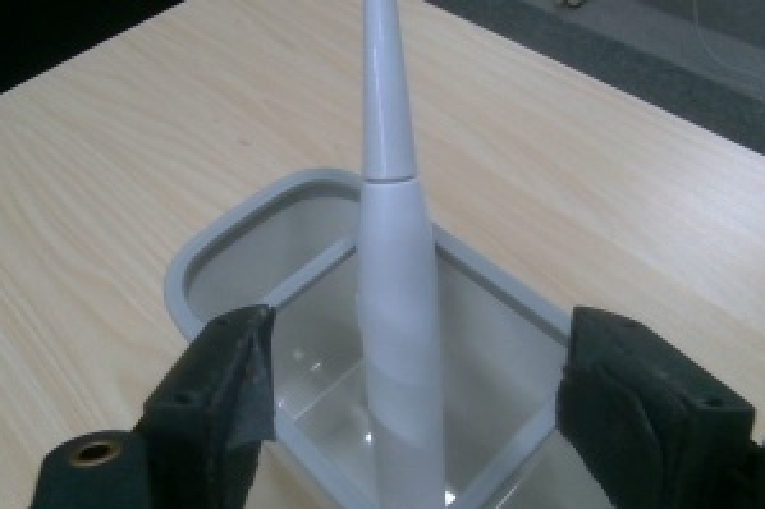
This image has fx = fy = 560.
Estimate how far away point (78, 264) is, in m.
0.316
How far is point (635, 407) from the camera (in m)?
0.078
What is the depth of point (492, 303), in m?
0.164
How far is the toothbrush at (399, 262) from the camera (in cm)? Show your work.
True span: about 2.2 cm
Endpoints: (359, 264), (435, 261)
Span in pixels = sqrt((435 - 359)^2 + (264 - 261)^2) = 76 px
Distance = focal length * true span / span in pixels = 560 * 2.2 / 76 = 16.2 cm
